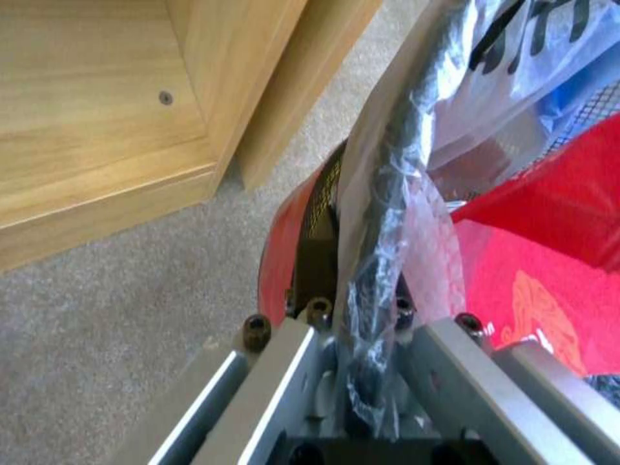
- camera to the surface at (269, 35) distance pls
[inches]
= 9.3
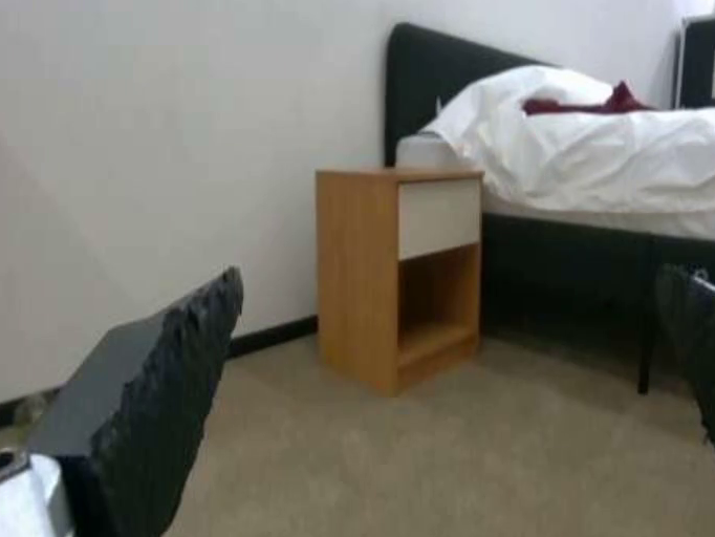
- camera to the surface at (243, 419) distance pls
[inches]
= 49.0
